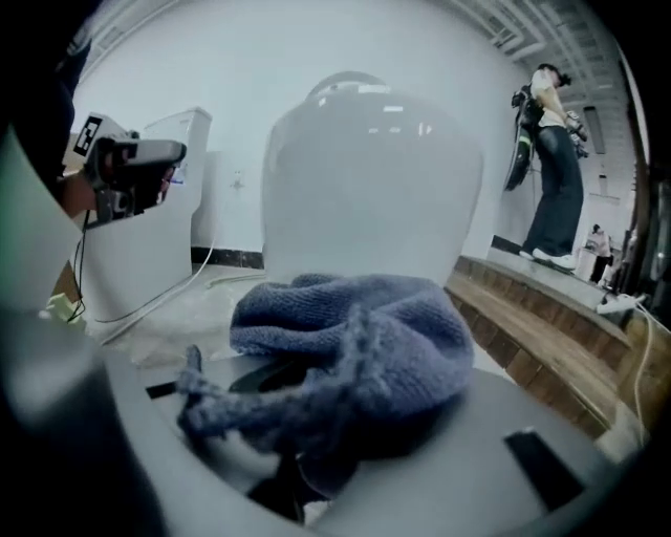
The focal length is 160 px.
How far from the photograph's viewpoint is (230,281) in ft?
1.95

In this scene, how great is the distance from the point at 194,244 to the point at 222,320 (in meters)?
0.57

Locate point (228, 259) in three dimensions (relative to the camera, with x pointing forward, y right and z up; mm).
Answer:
(717, -583, 32)

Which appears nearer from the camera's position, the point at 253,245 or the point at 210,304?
the point at 210,304

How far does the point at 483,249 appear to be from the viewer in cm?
90.5

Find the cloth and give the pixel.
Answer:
[356, 358]

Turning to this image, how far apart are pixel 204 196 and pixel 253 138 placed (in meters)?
0.36

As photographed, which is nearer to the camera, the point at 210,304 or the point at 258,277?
the point at 210,304

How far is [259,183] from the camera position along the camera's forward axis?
630 millimetres

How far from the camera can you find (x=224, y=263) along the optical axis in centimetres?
72.1

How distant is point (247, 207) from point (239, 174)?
16.1cm

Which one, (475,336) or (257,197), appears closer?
(475,336)

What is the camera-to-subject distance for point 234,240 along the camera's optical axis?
69.4 centimetres

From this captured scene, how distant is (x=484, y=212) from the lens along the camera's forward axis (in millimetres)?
823

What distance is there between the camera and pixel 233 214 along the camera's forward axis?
65.5 centimetres

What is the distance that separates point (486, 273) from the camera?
70.3 centimetres

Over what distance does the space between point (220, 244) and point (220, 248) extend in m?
0.02

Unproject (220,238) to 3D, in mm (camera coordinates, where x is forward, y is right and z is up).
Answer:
(679, -604, 137)
